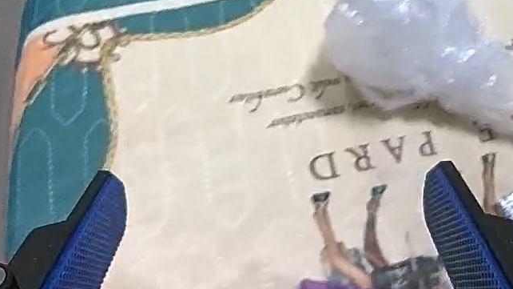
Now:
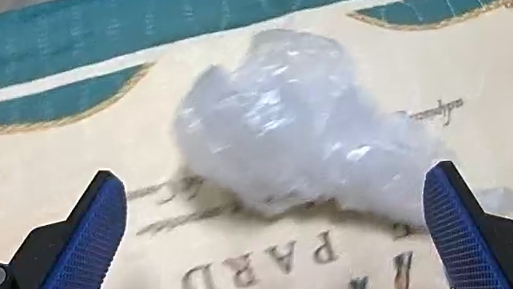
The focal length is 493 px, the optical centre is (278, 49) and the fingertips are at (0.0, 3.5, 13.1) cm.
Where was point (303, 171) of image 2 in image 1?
[423, 68]
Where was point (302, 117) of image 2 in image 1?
[430, 18]
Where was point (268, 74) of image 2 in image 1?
out of view
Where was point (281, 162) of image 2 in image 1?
[408, 58]
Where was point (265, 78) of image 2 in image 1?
out of view
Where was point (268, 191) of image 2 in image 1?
[393, 84]
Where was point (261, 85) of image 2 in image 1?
out of view
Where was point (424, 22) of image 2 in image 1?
out of view
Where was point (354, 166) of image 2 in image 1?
[461, 66]
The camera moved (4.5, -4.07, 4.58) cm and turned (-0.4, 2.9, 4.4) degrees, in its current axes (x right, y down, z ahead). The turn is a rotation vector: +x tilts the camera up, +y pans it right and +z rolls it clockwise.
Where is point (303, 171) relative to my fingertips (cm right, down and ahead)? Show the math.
In image 1: (423, 68)
Lens distortion: small
Without the rotation = (423, 68) rotated by (0.4, -2.9, -4.4) degrees = (397, 54)
Shift in y = 54 - 171 = -117 px
Pixels from centre = 54 - 49 = 5 px
Depth = (focal length × move down - pixels from centre × move ahead) / shift = (493 × (-4.07) - 5 × 4.58) / (-117) = (-2006.51 - 22.9) / (-117) = -2029.41 / (-117) = 17.3 cm
Right of the camera = (x - centre x) × depth / focal length = (303 - 278) × 17.3 / 493 = 0.9 cm
Down from the camera = (y - centre y) × depth / focal length = (171 - 49) × 17.3 / 493 = 4.3 cm
From the fingertips = (right, down, depth) - fingertips = (0.9, 4.3, 17.3) - (0.0, 3.5, 13.1) = (0.9, 0.8, 4.2) cm
If I closed now, would that point be between the fingertips? no
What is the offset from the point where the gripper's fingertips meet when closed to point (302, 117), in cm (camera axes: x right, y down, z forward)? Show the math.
In image 1: (430, 18)
Lens distortion: small
Without the rotation = (430, 18) rotated by (0.4, -2.9, -4.4) degrees = (400, 5)
Shift in y = 5 - 117 = -112 px
Pixels from centre = 5 - 49 = -44 px
Depth = (focal length × move down - pixels from centre × move ahead) / shift = (493 × (-4.07) - (-44) × 4.58) / (-112) = (-2006.51 - (-201.52)) / (-112) = -1804.99 / (-112) = 16.1 cm
Right of the camera = (x - centre x) × depth / focal length = (302 - 278) × 16.1 / 493 = 0.8 cm
Down from the camera = (y - centre y) × depth / focal length = (117 - 49) × 16.1 / 493 = 2.2 cm
From the fingertips = (right, down, depth) - fingertips = (0.8, 2.2, 16.1) - (0.0, 3.5, 13.1) = (0.8, -1.3, 3.0) cm
If I closed now, would that point be between the fingertips? no
